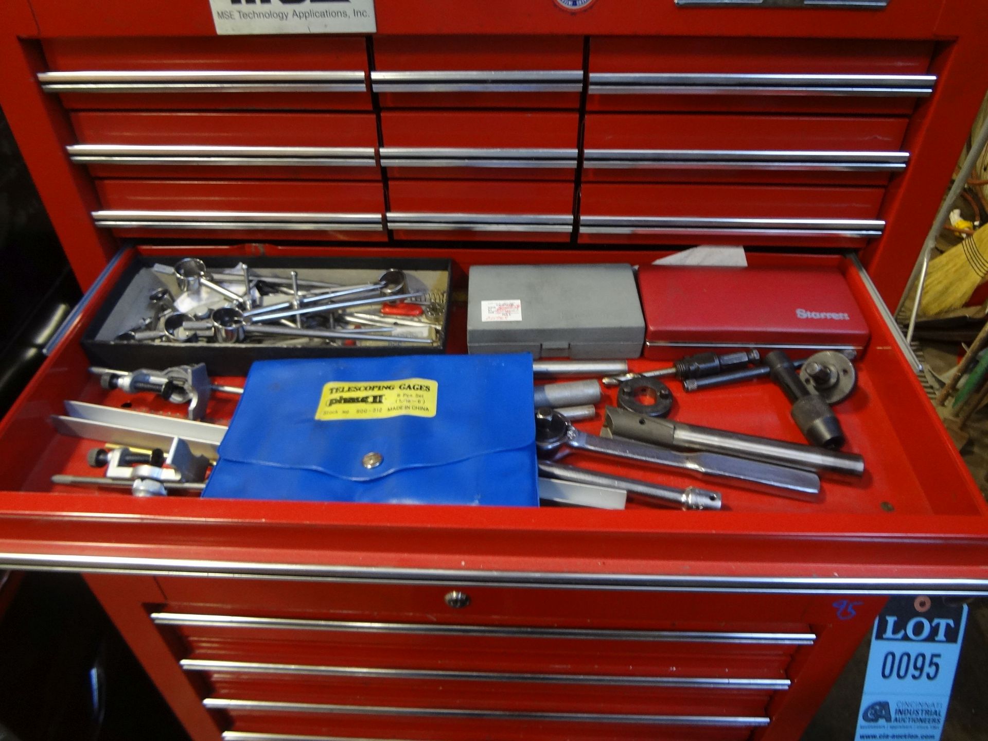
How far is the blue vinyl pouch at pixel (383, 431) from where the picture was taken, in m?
0.61 meters
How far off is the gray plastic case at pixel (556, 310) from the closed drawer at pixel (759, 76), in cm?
22 centimeters
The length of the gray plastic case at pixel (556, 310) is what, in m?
0.14 meters
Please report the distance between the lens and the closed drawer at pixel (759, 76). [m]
0.62 meters
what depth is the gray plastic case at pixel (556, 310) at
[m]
0.69 meters
